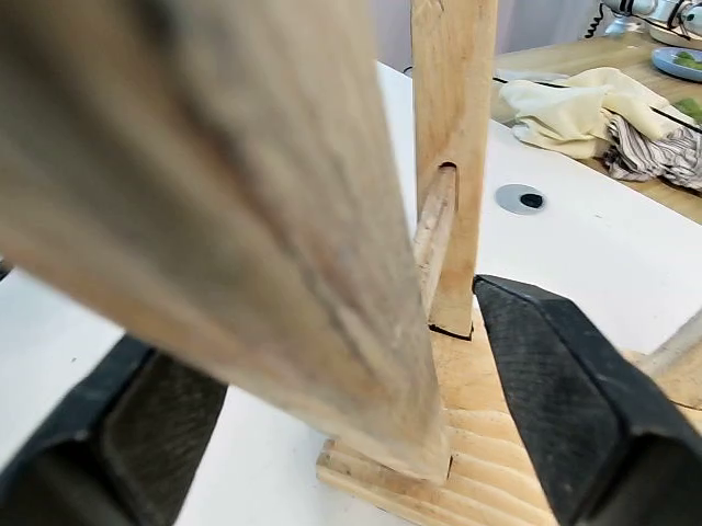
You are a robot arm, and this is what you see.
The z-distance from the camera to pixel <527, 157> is 18.2 in.
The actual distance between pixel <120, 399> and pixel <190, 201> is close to 1.3 in.
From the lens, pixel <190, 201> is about 1.9 in away.
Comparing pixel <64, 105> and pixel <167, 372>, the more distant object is pixel <167, 372>.
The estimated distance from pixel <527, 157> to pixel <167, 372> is 20.3 in.
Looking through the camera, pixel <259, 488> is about 7.9 in away.
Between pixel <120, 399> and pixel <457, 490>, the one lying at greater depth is pixel <457, 490>.
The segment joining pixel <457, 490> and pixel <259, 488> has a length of 4.6 in.
